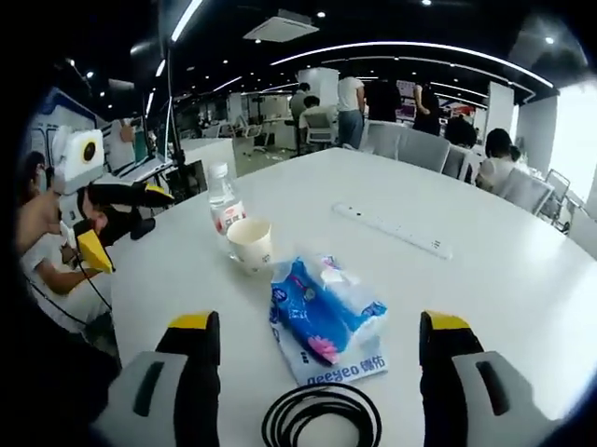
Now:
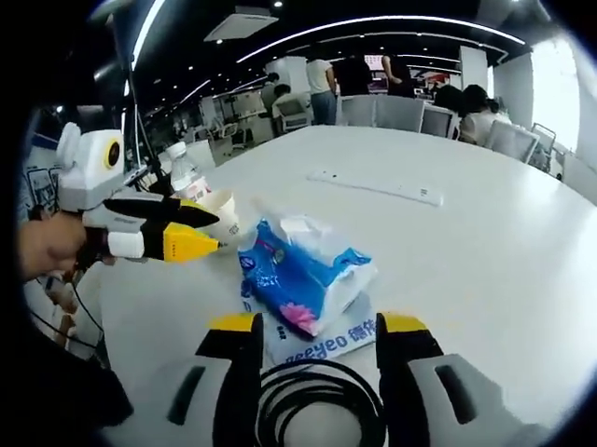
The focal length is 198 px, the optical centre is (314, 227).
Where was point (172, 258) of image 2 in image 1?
moved
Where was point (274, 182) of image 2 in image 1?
[301, 209]
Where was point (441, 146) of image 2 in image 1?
[459, 192]
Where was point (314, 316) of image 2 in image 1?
[337, 349]
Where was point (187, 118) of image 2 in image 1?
[212, 110]
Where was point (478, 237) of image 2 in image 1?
[475, 294]
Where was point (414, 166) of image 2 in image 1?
[432, 213]
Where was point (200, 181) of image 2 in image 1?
[237, 205]
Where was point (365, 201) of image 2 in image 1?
[384, 246]
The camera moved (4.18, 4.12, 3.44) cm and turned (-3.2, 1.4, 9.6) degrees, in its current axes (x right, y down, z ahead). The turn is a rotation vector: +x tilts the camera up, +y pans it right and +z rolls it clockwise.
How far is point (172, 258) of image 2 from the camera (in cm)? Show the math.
In image 1: it moved, so can't triangulate
Depth ≈ 13.9 cm
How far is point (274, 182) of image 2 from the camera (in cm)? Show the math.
In image 1: (301, 209)
Lens distortion: small
Without the rotation = (301, 209) rotated by (3.2, -1.4, -9.6) degrees = (292, 201)
Shift in y = 201 - 182 = 19 px
Pixels from centre = 201 - 227 = -26 px
Depth = (focal length * move down - pixels from centre * move ahead) / shift = (198 * 4.12 - (-26) * 3.44) / 19 = (815.76 - (-89.44)) / 19 = 905.2 / 19 = 47.6 cm
